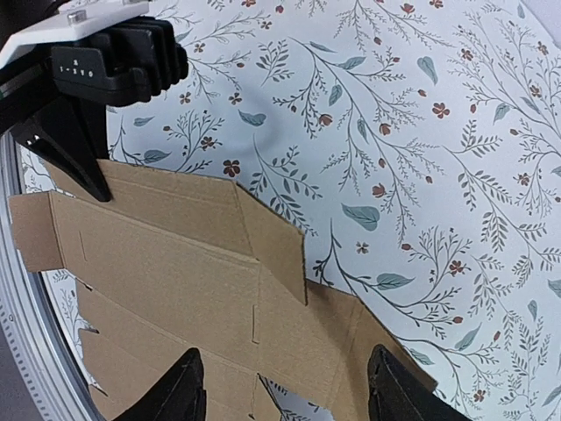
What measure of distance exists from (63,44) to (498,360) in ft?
1.23

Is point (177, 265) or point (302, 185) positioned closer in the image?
point (177, 265)

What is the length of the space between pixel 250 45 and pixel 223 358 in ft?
0.93

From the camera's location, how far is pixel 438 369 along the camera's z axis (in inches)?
8.57

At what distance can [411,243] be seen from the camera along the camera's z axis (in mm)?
234

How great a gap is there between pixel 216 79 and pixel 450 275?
28.6cm

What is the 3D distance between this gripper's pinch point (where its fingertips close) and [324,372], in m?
0.06

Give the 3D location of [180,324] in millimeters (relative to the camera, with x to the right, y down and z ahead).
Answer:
(-72, 82, 193)

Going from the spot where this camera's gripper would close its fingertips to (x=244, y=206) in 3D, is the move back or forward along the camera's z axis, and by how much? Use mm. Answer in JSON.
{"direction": "forward", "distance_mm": 31}

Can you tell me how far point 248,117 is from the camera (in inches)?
10.48

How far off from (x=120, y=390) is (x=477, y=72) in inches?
19.83

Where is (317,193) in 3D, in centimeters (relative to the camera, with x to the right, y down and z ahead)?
(3.0, -1.3, 25.0)

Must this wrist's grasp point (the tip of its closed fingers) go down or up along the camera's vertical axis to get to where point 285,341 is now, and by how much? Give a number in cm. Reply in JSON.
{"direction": "down", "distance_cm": 2.0}

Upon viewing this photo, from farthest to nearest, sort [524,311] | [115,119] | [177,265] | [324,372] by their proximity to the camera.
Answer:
[115,119] → [524,311] → [177,265] → [324,372]

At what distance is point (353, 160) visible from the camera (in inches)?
9.78

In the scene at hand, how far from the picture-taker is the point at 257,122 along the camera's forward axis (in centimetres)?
26.5

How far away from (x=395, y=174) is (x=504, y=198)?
0.367 feet

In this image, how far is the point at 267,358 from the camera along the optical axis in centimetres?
16.6

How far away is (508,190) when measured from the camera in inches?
8.79

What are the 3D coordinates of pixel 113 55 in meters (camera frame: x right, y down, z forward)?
(-0.051, -0.047, 0.073)

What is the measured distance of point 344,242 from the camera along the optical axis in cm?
24.3

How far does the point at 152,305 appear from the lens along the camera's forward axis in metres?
0.20

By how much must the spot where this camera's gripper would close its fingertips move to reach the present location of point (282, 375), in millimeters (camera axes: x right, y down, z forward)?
(-1, 48, 69)

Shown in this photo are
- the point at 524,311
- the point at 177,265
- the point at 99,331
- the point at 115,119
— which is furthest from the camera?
the point at 115,119

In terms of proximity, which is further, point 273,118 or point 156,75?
point 273,118

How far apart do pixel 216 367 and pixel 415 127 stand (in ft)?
0.83
